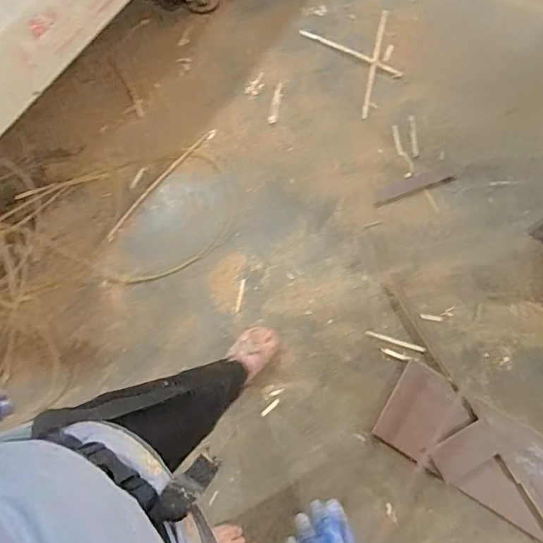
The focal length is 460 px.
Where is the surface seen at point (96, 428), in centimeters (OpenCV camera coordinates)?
(-17.5, 15.6, 47.0)

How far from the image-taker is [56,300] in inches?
51.65

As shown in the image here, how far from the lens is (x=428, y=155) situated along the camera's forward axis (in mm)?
1411

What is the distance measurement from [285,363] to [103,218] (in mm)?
694

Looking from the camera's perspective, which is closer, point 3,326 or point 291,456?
point 291,456

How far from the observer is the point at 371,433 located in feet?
3.801

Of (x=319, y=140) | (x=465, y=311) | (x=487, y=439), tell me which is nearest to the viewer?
(x=487, y=439)

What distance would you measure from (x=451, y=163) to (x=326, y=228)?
454 mm

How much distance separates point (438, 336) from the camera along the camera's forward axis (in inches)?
48.44

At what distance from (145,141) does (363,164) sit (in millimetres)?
692

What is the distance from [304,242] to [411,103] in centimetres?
59.5

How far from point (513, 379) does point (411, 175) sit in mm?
645

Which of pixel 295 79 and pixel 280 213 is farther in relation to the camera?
pixel 295 79

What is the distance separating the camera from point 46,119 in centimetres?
143.5

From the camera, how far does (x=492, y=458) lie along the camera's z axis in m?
1.111

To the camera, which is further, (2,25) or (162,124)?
(162,124)

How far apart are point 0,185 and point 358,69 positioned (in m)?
1.203

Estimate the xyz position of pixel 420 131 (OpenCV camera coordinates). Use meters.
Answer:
(0.476, -0.447, 1.427)

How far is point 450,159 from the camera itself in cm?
140.4

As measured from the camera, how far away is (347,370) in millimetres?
1222

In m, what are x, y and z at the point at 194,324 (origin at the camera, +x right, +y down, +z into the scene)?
(-0.213, 0.147, 1.289)

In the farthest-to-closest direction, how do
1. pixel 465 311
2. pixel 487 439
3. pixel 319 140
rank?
1. pixel 319 140
2. pixel 465 311
3. pixel 487 439

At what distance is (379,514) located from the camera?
1.100 metres
